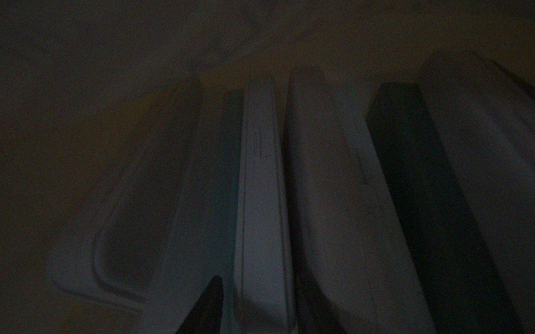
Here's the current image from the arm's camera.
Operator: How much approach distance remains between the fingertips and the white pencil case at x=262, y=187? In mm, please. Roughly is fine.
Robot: 27 millimeters.
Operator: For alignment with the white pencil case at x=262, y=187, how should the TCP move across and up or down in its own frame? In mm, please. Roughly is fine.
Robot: Right 0 millimeters, up 36 millimeters.
